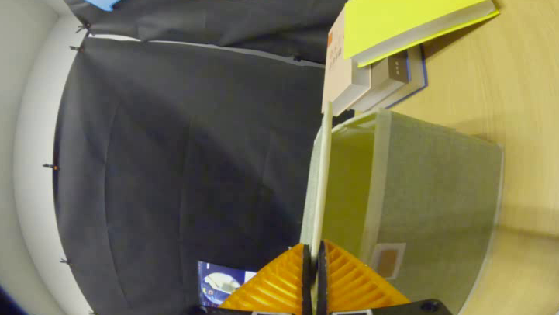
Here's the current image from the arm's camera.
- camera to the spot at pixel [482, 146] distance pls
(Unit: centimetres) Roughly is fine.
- 19 cm
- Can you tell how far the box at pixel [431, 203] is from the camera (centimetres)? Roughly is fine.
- 17 cm
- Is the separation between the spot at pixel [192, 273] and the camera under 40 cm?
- No
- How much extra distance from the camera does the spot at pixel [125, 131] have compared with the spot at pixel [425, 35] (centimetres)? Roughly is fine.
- 63 cm
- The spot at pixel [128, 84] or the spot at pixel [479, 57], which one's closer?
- The spot at pixel [479, 57]
